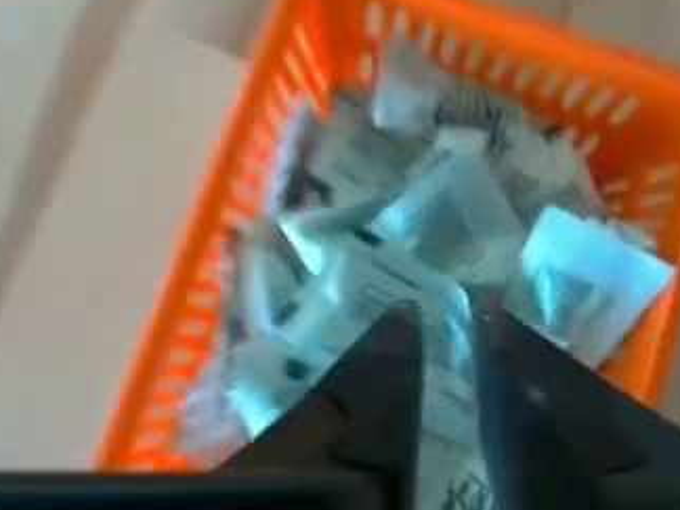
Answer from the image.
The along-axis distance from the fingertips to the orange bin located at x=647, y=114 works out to 8 cm.
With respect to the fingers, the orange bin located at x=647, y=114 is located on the right.
